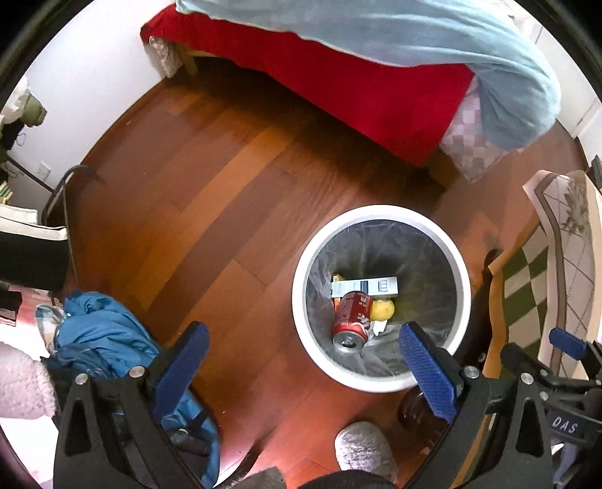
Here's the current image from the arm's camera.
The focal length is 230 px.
Question: Depth check: is the point at [412, 246] in front of the point at [231, 298] from the camera's point of view?
Answer: Yes.

Question: how far away is the point at [468, 132] from the camera in this shot
Use cm. Use a full sentence.
Answer: The distance from the camera to the point at [468, 132] is 33.6 cm.

Question: Please tell me the depth of the point at [376, 340] as seen from the camera. Use cm. Use a full sentence.
Answer: The depth at the point at [376, 340] is 42.5 cm.

Question: Give me the range from the camera to the point at [298, 328]. Use cm. Use a full sentence.
Answer: The camera is separated from the point at [298, 328] by 27.1 cm.

Question: Distance from the point at [468, 132] to the point at [298, 328] (cm)? Use a full sentence.
Answer: Measured in 3D, the distance from the point at [298, 328] to the point at [468, 132] is 49.3 cm.

Question: Which has the larger distance to the camera, the point at [442, 208] or the point at [369, 282]? Use a full sentence.
Answer: Of the point at [442, 208] and the point at [369, 282], the one sitting further away is the point at [442, 208].

